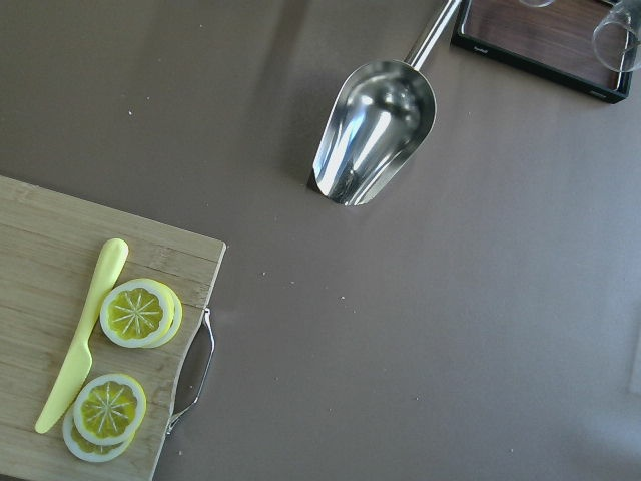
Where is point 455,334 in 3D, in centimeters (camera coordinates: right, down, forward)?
(13.5, 9.6, 46.7)

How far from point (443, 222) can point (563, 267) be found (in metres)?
0.140

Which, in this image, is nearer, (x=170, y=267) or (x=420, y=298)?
(x=170, y=267)

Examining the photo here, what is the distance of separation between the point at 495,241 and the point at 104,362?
0.396 m

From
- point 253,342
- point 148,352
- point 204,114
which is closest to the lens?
point 148,352

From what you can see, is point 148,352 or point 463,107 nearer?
point 148,352

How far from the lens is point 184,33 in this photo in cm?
47.7

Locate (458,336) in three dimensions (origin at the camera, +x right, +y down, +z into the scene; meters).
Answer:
(0.138, 0.098, 0.467)

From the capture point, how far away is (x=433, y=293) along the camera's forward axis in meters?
0.471

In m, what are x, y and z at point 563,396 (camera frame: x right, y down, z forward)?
(0.247, 0.161, 0.473)

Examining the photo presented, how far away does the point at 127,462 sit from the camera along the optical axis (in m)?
0.395

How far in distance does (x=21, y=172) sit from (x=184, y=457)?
0.303 meters

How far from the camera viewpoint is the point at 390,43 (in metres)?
0.509

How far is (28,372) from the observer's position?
1.290ft

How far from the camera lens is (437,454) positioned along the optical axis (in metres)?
0.446

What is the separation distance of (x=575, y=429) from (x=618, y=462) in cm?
5.7

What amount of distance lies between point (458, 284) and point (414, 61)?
0.745 feet

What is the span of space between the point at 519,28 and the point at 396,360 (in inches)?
15.46

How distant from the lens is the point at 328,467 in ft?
1.412

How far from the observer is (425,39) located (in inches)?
17.92

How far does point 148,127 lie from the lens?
457 millimetres

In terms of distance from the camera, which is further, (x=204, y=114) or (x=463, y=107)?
(x=463, y=107)

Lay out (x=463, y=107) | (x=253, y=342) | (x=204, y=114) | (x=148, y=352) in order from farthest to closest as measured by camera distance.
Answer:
1. (x=463, y=107)
2. (x=204, y=114)
3. (x=253, y=342)
4. (x=148, y=352)
